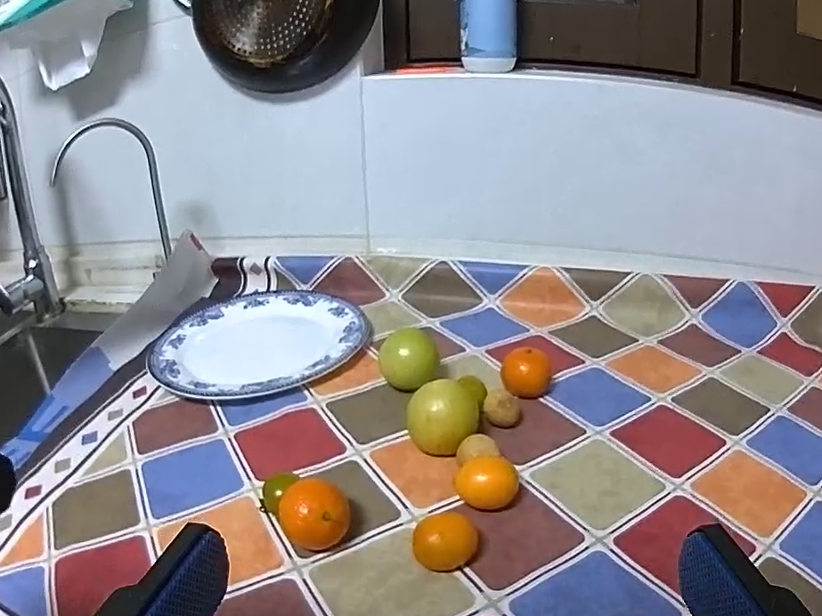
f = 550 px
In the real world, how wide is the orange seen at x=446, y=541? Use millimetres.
38 millimetres.
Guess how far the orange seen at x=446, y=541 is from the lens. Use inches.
11.0 inches.
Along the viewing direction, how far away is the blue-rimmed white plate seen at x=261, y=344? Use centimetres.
51.8 centimetres.
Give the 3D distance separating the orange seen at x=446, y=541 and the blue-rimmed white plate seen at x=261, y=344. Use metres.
0.323 metres.
